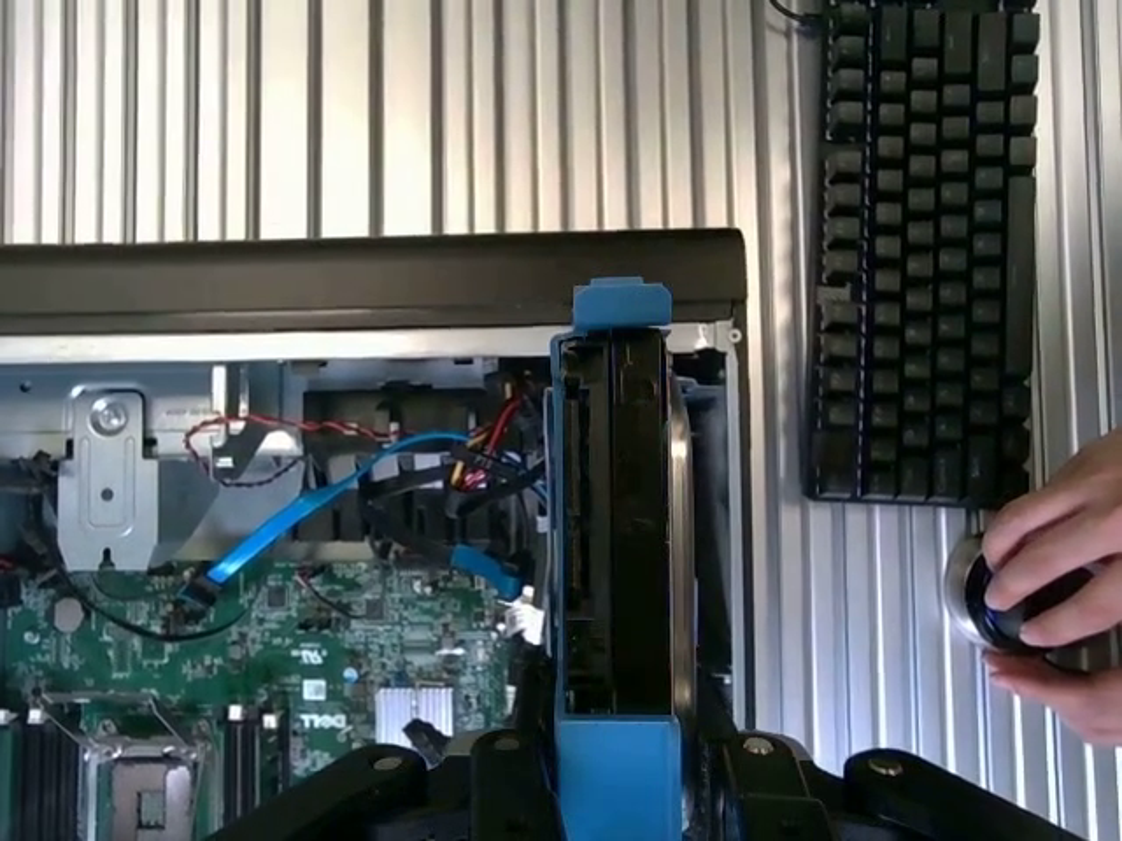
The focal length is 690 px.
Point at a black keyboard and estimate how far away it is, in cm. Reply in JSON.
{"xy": [921, 363], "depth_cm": 38.6}
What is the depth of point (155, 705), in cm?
40.1
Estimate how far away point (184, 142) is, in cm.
44.1
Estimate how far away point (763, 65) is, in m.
0.430
